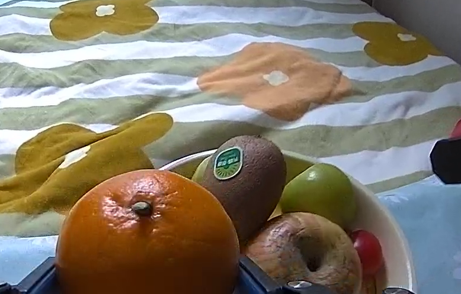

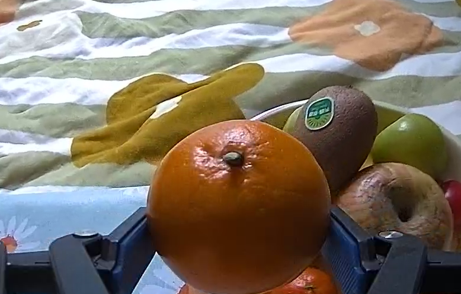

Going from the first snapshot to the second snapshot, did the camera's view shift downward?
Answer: yes
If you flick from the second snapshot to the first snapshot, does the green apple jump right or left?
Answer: left
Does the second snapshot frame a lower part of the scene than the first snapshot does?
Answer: yes
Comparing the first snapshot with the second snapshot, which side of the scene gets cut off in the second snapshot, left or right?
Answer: right
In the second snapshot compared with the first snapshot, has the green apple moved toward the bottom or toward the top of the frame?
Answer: toward the top
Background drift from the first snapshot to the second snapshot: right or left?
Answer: right
